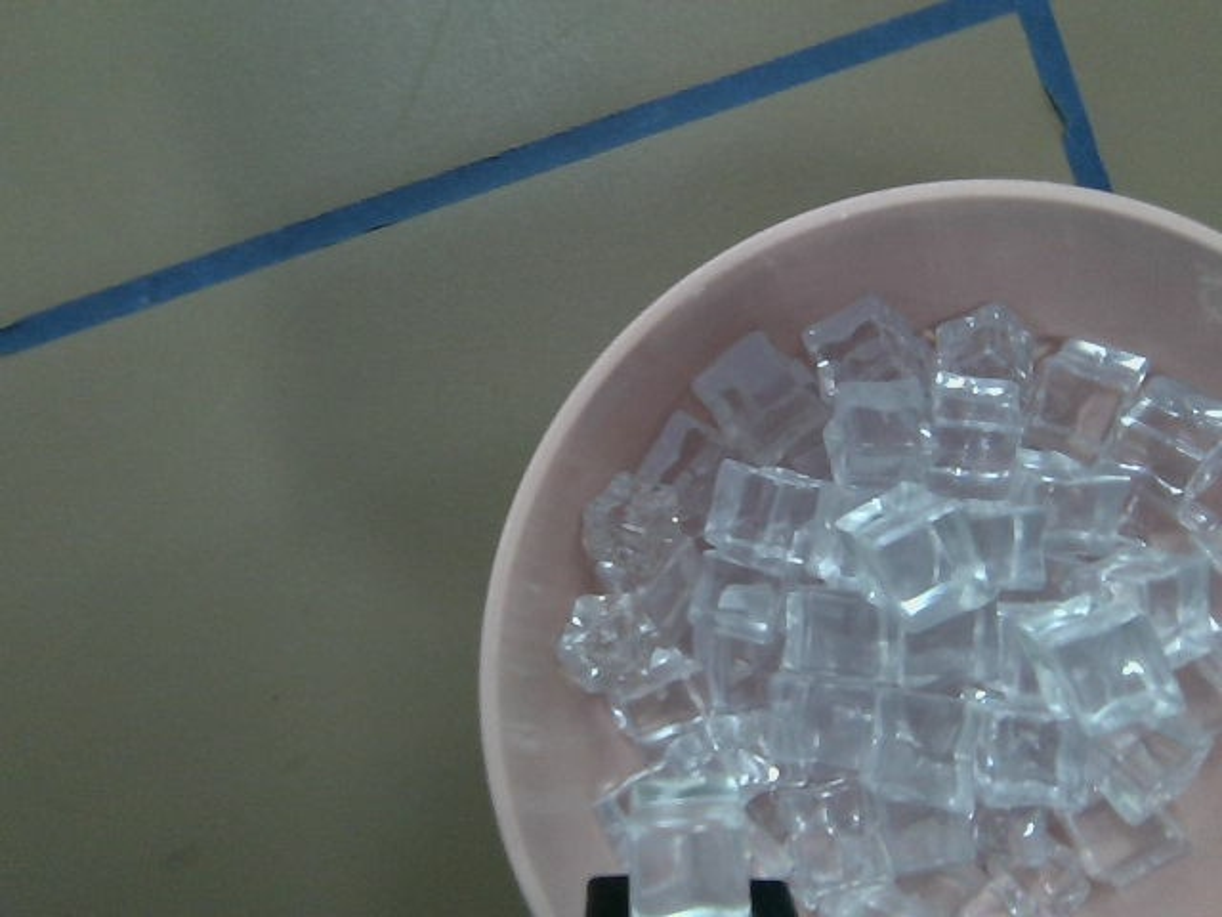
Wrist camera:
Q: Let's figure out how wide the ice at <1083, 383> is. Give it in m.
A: 0.020 metres
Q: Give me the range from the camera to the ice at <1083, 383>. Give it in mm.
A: 216 millimetres
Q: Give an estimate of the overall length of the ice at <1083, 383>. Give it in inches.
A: 1.1 inches
